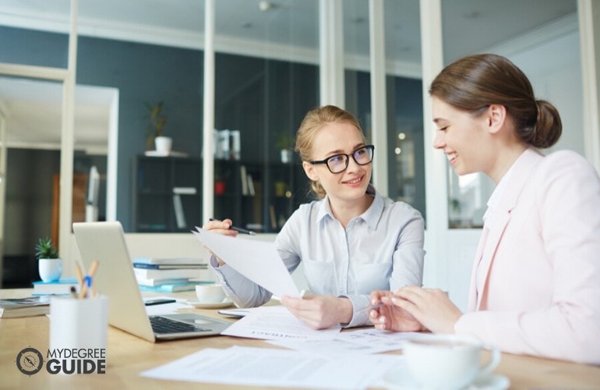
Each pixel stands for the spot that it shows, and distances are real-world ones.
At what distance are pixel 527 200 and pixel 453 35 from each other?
2473 mm

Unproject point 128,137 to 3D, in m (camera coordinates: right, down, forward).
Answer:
(-1.36, -0.45, 4.26)

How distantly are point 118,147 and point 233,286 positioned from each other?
2.99 metres

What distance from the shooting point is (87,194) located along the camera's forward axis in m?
4.41

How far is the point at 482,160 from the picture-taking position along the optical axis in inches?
51.8

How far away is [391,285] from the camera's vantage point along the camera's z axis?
1.51 metres

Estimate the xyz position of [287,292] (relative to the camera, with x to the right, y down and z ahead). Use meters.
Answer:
(-0.03, 0.22, 1.19)

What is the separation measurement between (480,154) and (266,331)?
0.67 meters

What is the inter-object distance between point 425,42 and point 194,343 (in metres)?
2.87

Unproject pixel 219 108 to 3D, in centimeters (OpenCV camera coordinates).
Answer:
(-65, -69, 434)

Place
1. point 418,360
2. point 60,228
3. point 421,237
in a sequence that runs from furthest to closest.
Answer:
point 60,228 > point 421,237 > point 418,360

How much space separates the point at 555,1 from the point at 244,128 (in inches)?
94.3

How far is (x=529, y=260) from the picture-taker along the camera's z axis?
3.63ft

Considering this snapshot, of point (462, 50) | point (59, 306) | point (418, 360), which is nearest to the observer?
point (418, 360)

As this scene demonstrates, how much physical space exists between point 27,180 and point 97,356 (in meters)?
5.06

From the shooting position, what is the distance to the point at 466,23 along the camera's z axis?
3.29 metres

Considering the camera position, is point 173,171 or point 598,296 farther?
point 173,171

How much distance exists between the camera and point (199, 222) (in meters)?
4.23

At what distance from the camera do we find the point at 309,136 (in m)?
1.80

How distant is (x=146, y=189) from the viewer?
421cm

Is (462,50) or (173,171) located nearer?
(462,50)

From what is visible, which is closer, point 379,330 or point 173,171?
point 379,330

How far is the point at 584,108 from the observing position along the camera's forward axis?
2986mm
